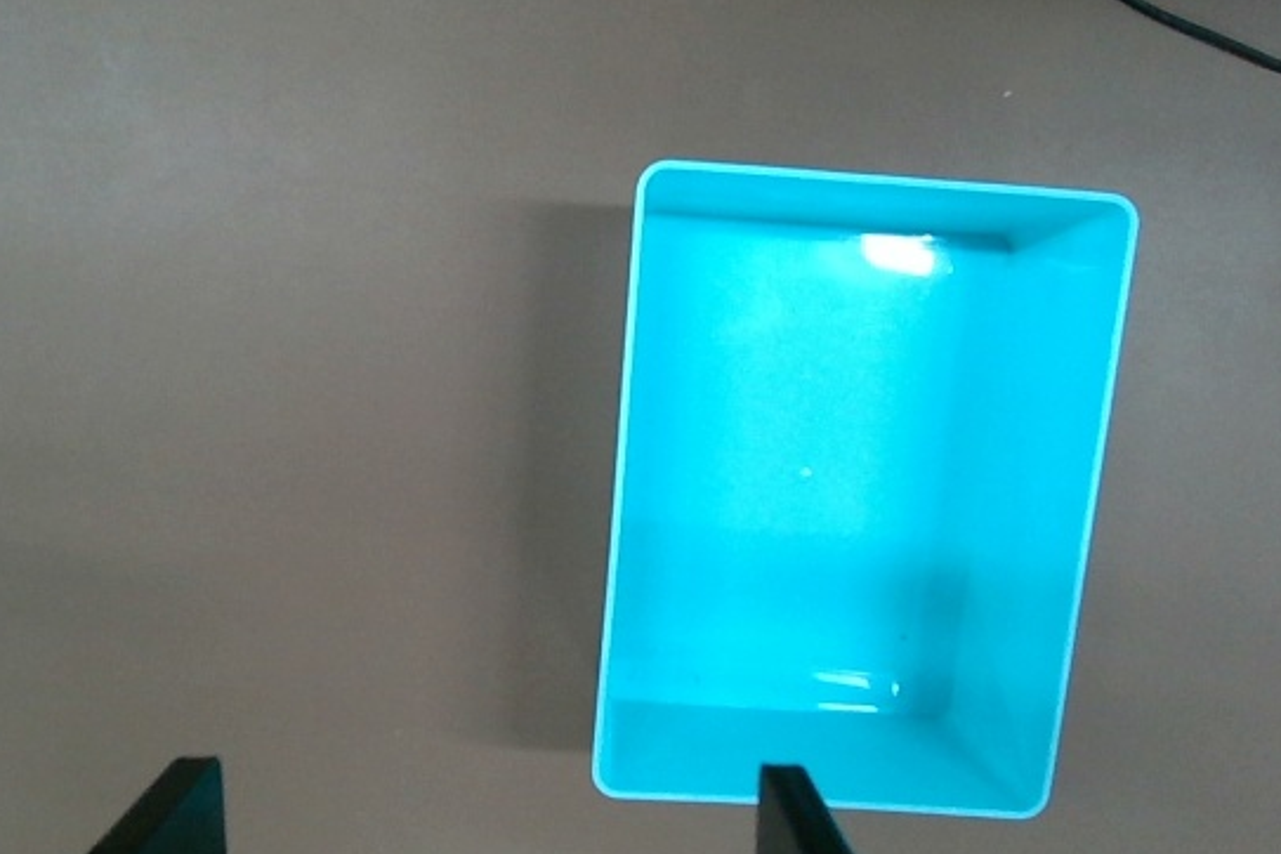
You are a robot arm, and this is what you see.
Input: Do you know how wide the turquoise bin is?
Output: 245 millimetres.
